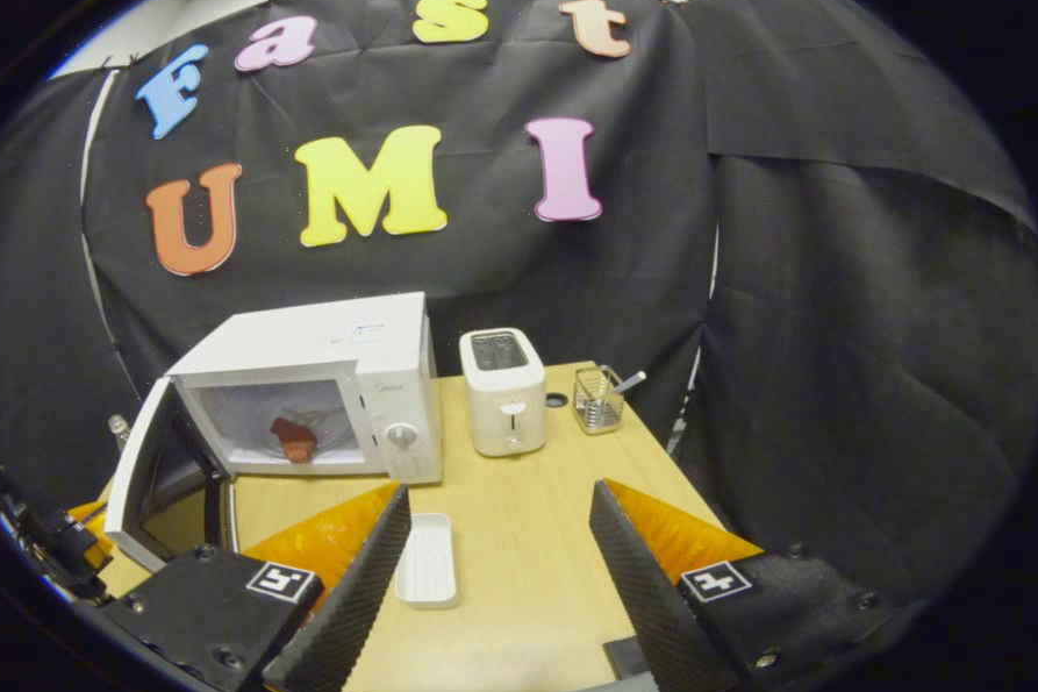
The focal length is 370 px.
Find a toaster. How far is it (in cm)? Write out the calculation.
Position in the image: (502, 391)
Opposite edges: (468, 396), (545, 386)
Size in pixels = sqrt((545 - 468)^2 + (396 - 386)^2) = 78 px
Actual size ≈ 12.1 cm
Distance from the camera = focal length * actual size / size in pixels = 370 * 12.1 / 78 = 57.4 cm
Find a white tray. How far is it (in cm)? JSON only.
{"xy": [427, 559], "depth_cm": 40.1}
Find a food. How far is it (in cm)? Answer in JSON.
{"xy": [294, 437], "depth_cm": 56.7}
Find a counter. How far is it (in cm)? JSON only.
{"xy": [530, 615], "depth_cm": 32.6}
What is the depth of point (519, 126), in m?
0.756
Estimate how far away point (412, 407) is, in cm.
46.9
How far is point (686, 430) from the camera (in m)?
1.194
